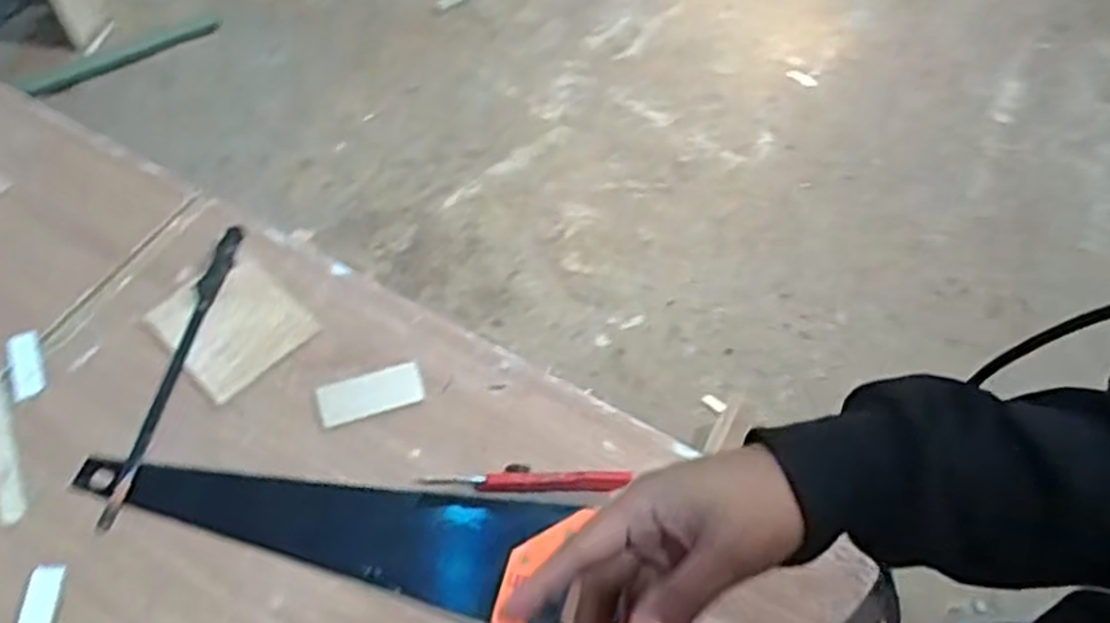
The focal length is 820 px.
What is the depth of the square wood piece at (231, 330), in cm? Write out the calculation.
Edges: (184, 369), (287, 291)
True size ≈ 12.7 cm
Size in pixels = √((287 − 184)² + (369 − 291)²) = 129 px
Distance from the camera = focal length × true size ÷ size in pixels = 820 × 12.7 ÷ 129 = 80.7 cm
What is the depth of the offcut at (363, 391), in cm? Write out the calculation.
Edges: (317, 410), (422, 380)
True size ≈ 10.2 cm
Size in pixels = √((422 − 317)² + (410 − 380)²) = 109 px
Distance from the camera = focal length × true size ÷ size in pixels = 820 × 10.2 ÷ 109 = 76.7 cm
